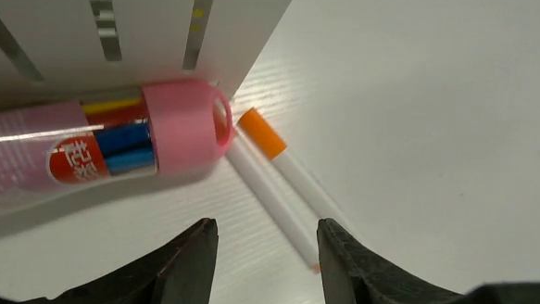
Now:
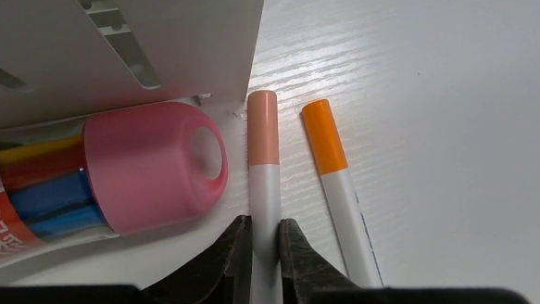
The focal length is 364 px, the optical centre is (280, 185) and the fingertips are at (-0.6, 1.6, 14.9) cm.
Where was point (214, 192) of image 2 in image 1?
[221, 147]
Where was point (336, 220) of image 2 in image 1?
[293, 180]
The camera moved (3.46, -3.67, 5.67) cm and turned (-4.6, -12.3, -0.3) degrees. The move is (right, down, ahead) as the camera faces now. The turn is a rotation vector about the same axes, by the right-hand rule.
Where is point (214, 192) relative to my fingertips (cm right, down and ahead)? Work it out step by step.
Same point in image 1: (221, 147)
Lens distortion: small
With the camera's turn undone = (221, 147) rotated by (4.6, 12.3, 0.3) degrees = (300, 118)
Shift in x = 300 − 214 = 86 px
Pixels from centre = 300 − 280 = 20 px
Depth = (focal length × move right − pixels from centre × move ahead) ÷ shift = (364 × 3.46 − 20 × 5.67) ÷ 86 = (1259.44 − 113.4) ÷ 86 = 1146.04 ÷ 86 = 13.3 cm
Right of the camera = (x − centre x) × depth ÷ focal length = (214 − 280) × 13.3 ÷ 364 = -2.4 cm
Down from the camera = (y − centre y) × depth ÷ focal length = (192 − 185) × 13.3 ÷ 364 = 0.3 cm
From the fingertips = (right, down, depth) − fingertips = (-2.4, 0.3, 13.3) − (-0.6, 1.6, 14.9) = (-1.8, -1.3, -1.6) cm
Would the fingertips close on that exact spot? no
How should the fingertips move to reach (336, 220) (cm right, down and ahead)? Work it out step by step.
Same point in image 1: (293, 180)
Lens distortion: small
With the camera's turn undone = (293, 180) rotated by (4.6, 12.3, 0.3) degrees = (373, 150)
Shift in y = 150 − 220 = -70 px
Pixels from centre = 150 − 185 = -35 px
Depth = (focal length × move down − pixels from centre × move ahead) ÷ shift = (364 × (-3.67) − (-35) × 5.67) ÷ (-70) = (-1335.88 − (-198.45)) ÷ (-70) = -1137.43 ÷ (-70) = 16.2 cm
Right of the camera = (x − centre x) × depth ÷ focal length = (336 − 280) × 16.2 ÷ 364 = 2.5 cm
Down from the camera = (y − centre y) × depth ÷ focal length = (220 − 185) × 16.2 ÷ 364 = 1.6 cm
From the fingertips = (right, down, depth) − fingertips = (2.5, 1.6, 16.2) − (-0.6, 1.6, 14.9) = (3.1, 0.0, 1.3) cm
Would the fingertips close on that exact spot? maybe
